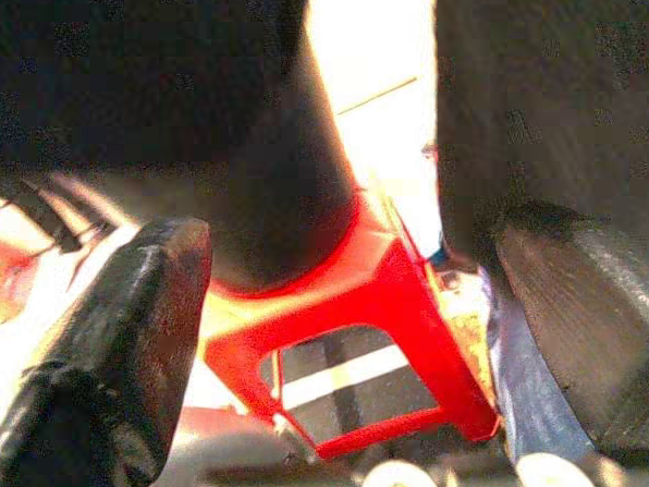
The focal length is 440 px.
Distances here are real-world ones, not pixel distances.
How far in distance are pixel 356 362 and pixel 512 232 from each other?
2.669 feet

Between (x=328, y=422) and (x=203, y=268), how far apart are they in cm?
79.8

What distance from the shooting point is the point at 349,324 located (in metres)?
0.398

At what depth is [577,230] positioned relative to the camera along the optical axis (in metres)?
0.073

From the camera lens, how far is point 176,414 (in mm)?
73

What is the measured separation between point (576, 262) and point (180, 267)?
66mm

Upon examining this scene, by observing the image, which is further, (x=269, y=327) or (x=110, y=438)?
(x=269, y=327)

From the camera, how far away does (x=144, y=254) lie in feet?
0.235

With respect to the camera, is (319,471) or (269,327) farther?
(269,327)

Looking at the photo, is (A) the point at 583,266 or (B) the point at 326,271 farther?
(B) the point at 326,271

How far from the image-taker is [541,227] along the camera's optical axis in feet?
0.266

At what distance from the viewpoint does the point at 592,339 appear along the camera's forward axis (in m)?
0.067

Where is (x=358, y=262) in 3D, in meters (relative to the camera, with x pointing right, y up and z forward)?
(0.030, -0.016, 0.387)

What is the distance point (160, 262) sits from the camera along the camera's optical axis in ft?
0.233

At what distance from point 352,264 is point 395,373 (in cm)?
48.3

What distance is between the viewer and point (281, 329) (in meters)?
0.400

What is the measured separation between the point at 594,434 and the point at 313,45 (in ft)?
1.017

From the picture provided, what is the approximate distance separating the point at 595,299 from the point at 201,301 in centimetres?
7.0

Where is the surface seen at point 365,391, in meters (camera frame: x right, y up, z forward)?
(0.076, -0.276, 0.817)

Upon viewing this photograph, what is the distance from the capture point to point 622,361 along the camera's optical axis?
0.200 ft

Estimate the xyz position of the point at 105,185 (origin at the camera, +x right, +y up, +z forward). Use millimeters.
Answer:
(-145, 38, 294)
